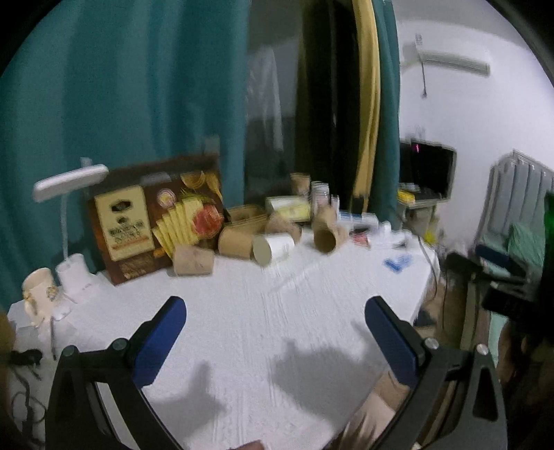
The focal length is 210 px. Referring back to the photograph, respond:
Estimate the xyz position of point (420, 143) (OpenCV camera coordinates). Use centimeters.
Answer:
(131.0, -83.3, 144.8)

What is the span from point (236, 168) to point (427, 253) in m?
0.647

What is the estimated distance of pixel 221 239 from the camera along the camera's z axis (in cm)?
51.0

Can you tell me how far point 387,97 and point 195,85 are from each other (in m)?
1.004

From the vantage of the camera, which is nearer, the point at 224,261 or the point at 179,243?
the point at 179,243

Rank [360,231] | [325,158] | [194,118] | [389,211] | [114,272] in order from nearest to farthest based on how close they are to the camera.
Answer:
[114,272], [194,118], [360,231], [389,211], [325,158]

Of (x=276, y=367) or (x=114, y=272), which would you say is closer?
(x=276, y=367)

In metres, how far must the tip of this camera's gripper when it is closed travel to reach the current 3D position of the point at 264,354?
0.211

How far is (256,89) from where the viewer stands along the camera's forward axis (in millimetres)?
1308

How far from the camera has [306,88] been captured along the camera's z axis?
3.674 feet

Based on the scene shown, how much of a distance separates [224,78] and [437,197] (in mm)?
1680

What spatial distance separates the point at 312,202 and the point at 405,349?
0.734 meters

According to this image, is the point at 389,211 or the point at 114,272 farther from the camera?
the point at 389,211

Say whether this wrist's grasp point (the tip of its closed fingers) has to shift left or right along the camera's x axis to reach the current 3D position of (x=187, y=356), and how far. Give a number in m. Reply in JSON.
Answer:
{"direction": "left", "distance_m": 0.133}

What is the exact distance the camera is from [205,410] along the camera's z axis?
0.631 feet

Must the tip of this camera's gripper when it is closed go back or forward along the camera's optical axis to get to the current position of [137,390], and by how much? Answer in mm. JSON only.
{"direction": "back", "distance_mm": 87}

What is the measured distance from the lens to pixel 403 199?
1124mm

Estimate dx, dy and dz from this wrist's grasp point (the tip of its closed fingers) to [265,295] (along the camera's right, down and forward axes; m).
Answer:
(-0.019, 0.083, 0.281)

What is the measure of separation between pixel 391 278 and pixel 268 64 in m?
1.565

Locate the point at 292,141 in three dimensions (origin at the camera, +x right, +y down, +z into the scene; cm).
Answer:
(11.5, -63.5, 133.2)

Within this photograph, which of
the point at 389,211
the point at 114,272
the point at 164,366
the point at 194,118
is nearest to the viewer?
the point at 164,366

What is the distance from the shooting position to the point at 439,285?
4.845 feet

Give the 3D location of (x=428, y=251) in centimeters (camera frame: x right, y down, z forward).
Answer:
(48.0, 4.9, 54.1)

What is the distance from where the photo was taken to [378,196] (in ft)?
3.650

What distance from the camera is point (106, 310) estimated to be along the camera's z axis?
31.9cm

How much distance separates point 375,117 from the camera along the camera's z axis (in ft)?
3.047

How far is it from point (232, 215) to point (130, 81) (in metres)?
0.515
